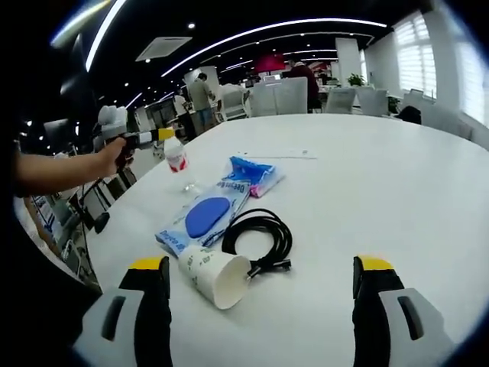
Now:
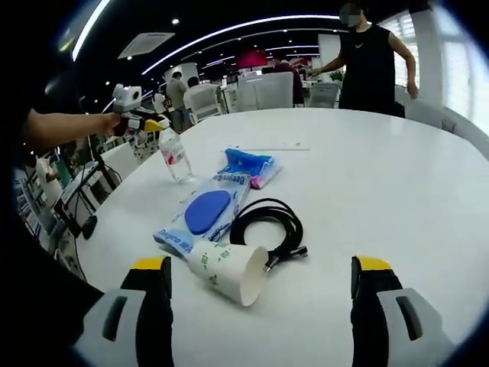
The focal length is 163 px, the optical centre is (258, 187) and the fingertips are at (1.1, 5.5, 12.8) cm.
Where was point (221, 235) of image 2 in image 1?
[214, 240]
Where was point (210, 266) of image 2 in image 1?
[193, 268]
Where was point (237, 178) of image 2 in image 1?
[238, 186]
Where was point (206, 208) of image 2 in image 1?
[205, 214]
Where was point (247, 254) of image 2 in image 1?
[224, 262]
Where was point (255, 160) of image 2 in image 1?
[257, 168]
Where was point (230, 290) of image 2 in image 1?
[208, 293]
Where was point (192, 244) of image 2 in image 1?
[188, 246]
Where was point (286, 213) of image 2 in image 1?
[277, 223]
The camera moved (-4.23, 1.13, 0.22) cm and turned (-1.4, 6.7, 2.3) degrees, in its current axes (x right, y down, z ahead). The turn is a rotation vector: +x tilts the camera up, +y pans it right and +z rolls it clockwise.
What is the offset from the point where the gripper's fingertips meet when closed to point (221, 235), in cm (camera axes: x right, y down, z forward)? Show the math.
Same point in image 1: (214, 240)
Lens distortion: small
With the camera's turn undone = (214, 240) rotated by (1.4, -6.7, -2.3) degrees = (195, 240)
Parallax in x = 195 - 221 = -26 px
Pixels from centre = 195 - 258 = -63 px
Depth = (focal length × move right - pixels from centre × move ahead) / parallax = (163 × (-4.23) - (-63) × 0.22) / (-26) = (-689.49 - (-13.86)) / (-26) = -675.63 / (-26) = 26.0 cm
Right of the camera ≈ -6.2 cm
Down from the camera ≈ 8.0 cm
From the fingertips = (right, down, depth) - fingertips = (-6.2, 8.0, 26.0) - (1.1, 5.5, 12.8) = (-7.3, 2.5, 13.2) cm
If I closed now, would that point be between the fingertips? no
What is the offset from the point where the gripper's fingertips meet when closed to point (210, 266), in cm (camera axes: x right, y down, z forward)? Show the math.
Same point in image 1: (193, 268)
Lens distortion: too large to triangulate
Depth ≈ 16.1 cm
Right of the camera ≈ -5.4 cm
Down from the camera ≈ 8.8 cm
From the fingertips = (right, down, depth) - fingertips = (-5.4, 8.8, 16.1) - (1.1, 5.5, 12.8) = (-6.5, 3.3, 3.3) cm
If I closed now, would that point be between the fingertips? no
